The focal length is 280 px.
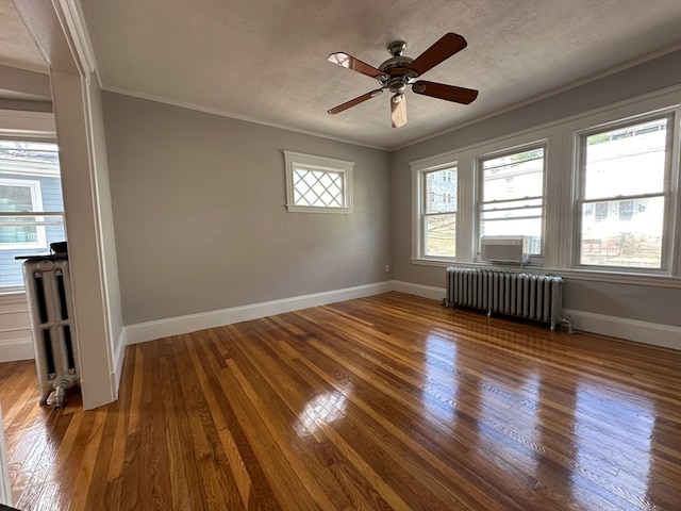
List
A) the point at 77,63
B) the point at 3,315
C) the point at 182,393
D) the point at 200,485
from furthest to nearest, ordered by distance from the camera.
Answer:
the point at 3,315, the point at 182,393, the point at 77,63, the point at 200,485

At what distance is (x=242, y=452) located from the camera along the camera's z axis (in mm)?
1502

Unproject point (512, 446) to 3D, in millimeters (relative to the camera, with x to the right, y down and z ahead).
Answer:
(932, 1036, 1501)

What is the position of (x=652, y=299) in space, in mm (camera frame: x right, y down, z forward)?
(3088, 437, 2736)

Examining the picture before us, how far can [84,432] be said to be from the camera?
1.68m

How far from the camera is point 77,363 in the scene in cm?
205

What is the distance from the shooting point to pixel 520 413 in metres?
1.77

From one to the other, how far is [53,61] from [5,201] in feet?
6.04

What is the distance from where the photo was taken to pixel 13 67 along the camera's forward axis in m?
2.26

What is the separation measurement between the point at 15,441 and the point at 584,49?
5037mm

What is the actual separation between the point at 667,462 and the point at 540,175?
306 centimetres

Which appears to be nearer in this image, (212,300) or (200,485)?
(200,485)

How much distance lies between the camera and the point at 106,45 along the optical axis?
222 cm

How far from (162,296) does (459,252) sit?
13.5 feet

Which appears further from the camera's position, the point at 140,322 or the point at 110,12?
the point at 140,322

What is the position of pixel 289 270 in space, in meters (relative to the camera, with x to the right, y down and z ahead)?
(-0.76, 0.23, 4.18)

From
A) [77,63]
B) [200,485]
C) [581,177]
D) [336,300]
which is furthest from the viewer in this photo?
[336,300]

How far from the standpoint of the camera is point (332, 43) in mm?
2275

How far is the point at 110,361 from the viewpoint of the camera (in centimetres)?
197

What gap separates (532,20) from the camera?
6.82ft

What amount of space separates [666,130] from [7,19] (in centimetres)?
539

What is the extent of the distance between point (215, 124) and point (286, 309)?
2.66 m

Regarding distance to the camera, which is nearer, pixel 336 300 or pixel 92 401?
pixel 92 401
